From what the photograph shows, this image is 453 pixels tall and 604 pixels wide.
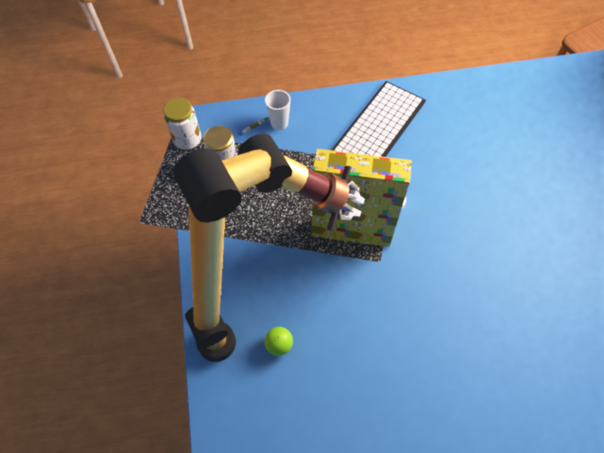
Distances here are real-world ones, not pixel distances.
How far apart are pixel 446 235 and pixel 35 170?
186.6 cm

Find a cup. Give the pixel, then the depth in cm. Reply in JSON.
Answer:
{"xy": [278, 115], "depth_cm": 138.0}

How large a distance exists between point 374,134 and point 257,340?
24.87 inches

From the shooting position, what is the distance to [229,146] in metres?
1.298

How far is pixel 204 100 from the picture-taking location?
8.194 ft

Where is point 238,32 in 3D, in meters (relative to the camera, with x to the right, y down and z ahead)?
(-0.330, -1.000, 2.708)

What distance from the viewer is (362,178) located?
1035 millimetres

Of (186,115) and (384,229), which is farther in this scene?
(186,115)

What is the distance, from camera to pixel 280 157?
0.810m

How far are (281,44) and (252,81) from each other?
284 mm

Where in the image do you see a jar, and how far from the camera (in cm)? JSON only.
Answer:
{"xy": [182, 123], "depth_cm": 132.4}

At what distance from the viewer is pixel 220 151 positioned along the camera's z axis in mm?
1295

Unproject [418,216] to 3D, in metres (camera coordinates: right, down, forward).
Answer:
(0.293, -0.026, 1.315)

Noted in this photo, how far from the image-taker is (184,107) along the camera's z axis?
1326 millimetres

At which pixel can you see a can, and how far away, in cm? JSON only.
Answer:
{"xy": [220, 142], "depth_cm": 129.3}

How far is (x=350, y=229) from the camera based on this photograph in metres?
1.226

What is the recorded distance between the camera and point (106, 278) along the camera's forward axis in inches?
81.48

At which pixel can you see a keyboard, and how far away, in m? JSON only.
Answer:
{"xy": [380, 121], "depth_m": 1.439}

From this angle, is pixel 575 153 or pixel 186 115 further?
pixel 575 153

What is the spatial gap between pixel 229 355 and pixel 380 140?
2.243ft

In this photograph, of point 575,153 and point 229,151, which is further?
point 575,153
